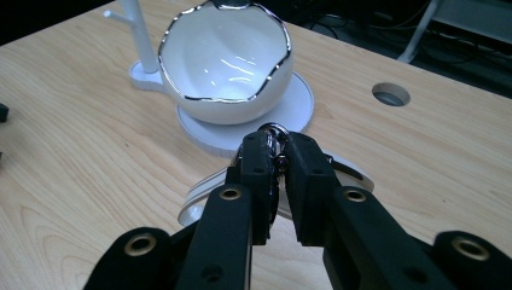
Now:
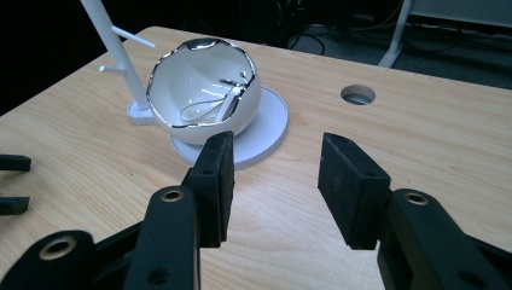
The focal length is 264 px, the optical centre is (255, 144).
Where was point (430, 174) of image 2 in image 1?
[468, 196]
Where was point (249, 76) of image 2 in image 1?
[283, 53]
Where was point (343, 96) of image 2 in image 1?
[374, 93]
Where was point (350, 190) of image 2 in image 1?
on the gripper
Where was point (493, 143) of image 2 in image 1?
out of view
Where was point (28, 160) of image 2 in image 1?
[5, 109]
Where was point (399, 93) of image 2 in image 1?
[436, 100]
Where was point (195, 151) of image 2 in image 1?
[203, 130]
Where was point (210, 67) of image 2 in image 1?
[235, 34]
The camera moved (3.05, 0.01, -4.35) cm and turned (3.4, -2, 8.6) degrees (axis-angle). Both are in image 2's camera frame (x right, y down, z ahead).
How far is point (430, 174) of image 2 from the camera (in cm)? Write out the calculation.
Match in image 1: (468, 196)
Lens distortion: small
Corrected for the turn = (468, 196) rotated by (-3.4, 2, -8.6) degrees = (493, 180)
Disparity in x = 493 - 430 = 63 px
Pixels from centre = 493 - 255 = 238 px
Depth = (focal length × move right - pixels from centre × move ahead) / disparity = (264 × 3.05 - 238 × (-4.35)) / 63 = (805.2 - (-1035.3)) / 63 = 1840.5 / 63 = 29.2 cm
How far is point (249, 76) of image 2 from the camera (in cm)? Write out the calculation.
Match in image 1: (283, 53)
Lens distortion: small
Corrected for the turn = (283, 53) rotated by (-3.4, 2, -8.6) degrees = (279, 66)
Disparity in x = 279 - 249 = 30 px
Pixels from centre = 279 - 255 = 24 px
Depth = (focal length × move right - pixels from centre × move ahead) / disparity = (264 × 3.05 - 24 × (-4.35)) / 30 = (805.2 - (-104.4)) / 30 = 909.6 / 30 = 30.3 cm
